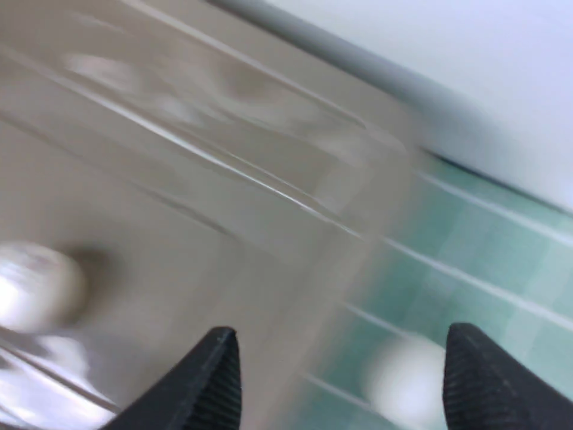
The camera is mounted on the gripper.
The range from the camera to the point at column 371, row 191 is 280mm.
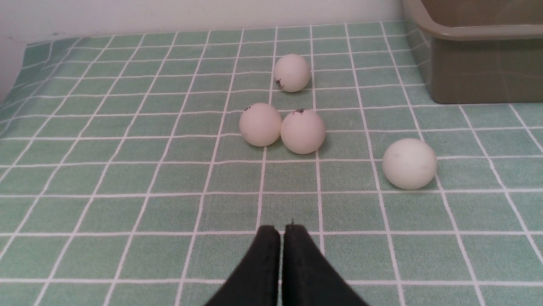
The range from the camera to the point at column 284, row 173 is 317mm.
